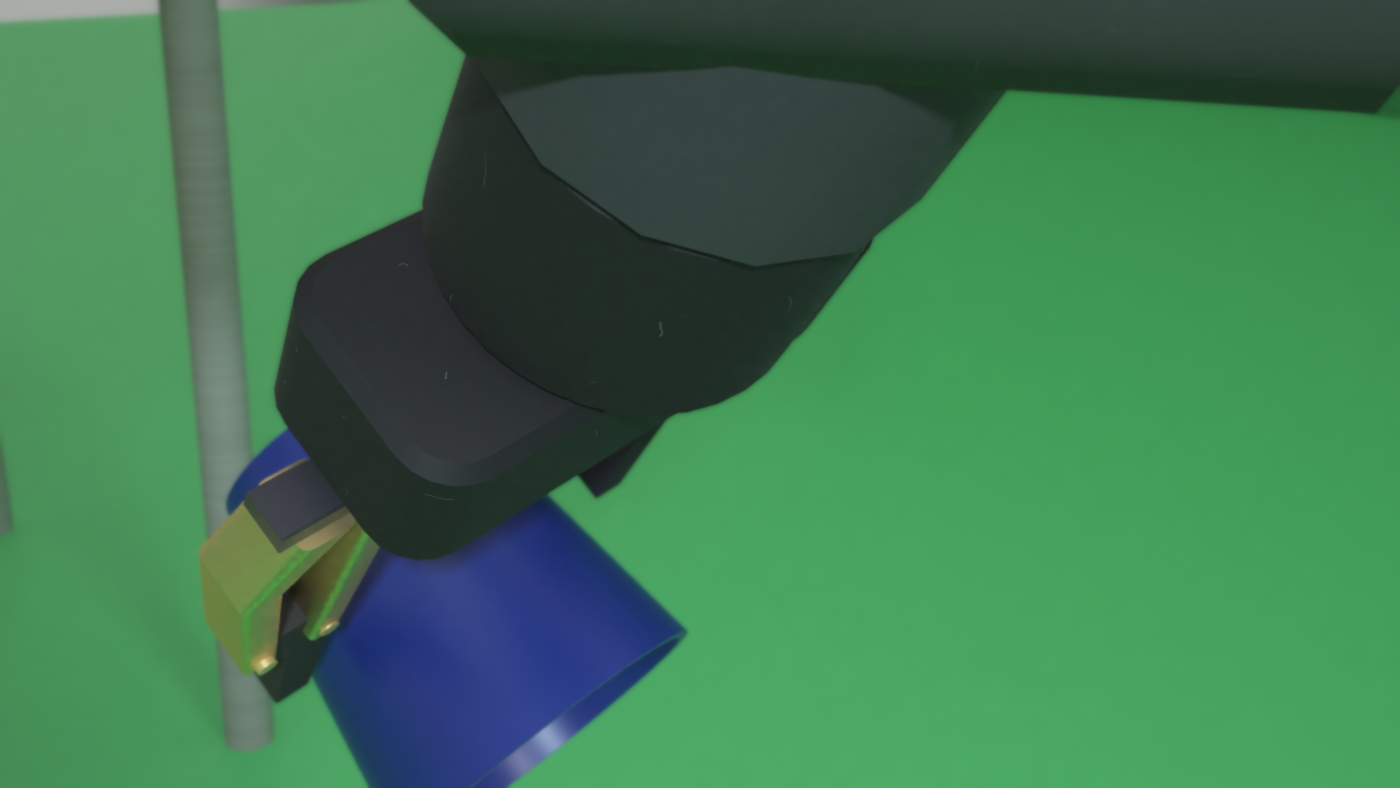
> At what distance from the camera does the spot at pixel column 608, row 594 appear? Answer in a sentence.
In this image, the depth of the spot at pixel column 608, row 594 is roughly 37.5 centimetres.
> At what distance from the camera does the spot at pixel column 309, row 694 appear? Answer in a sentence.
In this image, the depth of the spot at pixel column 309, row 694 is roughly 93.6 centimetres.
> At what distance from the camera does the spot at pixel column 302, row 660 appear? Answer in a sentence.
In this image, the depth of the spot at pixel column 302, row 660 is roughly 33.8 centimetres.
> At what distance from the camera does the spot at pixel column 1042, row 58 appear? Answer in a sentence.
In this image, the depth of the spot at pixel column 1042, row 58 is roughly 15.8 centimetres.
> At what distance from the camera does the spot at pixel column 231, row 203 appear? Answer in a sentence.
In this image, the depth of the spot at pixel column 231, row 203 is roughly 77.9 centimetres.
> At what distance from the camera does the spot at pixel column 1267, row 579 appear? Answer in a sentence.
In this image, the depth of the spot at pixel column 1267, row 579 is roughly 112.5 centimetres.
